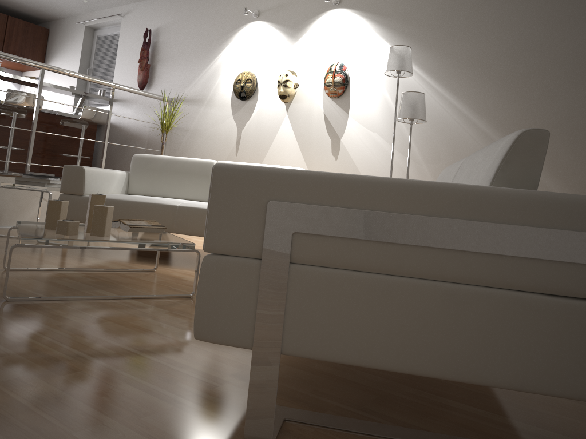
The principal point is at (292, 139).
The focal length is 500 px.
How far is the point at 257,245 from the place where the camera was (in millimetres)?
1091

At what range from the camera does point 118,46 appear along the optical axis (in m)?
6.60

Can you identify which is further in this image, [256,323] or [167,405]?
[167,405]

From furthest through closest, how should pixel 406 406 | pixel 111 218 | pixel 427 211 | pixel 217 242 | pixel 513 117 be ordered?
pixel 513 117 > pixel 111 218 > pixel 406 406 > pixel 217 242 > pixel 427 211

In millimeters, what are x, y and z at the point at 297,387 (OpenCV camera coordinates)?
(12, 680, 1373)

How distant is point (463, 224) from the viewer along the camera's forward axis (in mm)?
1021

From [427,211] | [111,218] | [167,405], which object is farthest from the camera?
[111,218]

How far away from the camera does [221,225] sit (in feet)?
3.65

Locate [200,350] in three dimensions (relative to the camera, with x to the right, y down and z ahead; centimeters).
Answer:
(-30, 67, 160)

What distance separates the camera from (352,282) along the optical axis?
1.05 meters

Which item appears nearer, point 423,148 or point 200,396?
point 200,396

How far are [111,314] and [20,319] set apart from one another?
312 millimetres

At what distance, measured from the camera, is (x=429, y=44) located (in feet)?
13.5

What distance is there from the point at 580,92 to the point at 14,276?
3.62 m

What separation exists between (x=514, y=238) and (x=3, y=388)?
121 centimetres

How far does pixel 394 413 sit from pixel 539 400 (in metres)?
0.49

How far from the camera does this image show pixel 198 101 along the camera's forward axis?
5.59m

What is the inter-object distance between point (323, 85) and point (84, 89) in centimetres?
410

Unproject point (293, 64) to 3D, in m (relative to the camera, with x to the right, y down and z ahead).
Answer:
(0.00, -0.73, 4.90)

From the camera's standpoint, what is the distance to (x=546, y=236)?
3.25ft

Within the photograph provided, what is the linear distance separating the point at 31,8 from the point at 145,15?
6.72 feet

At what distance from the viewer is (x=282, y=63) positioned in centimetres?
498

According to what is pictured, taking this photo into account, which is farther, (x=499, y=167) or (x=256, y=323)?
(x=499, y=167)
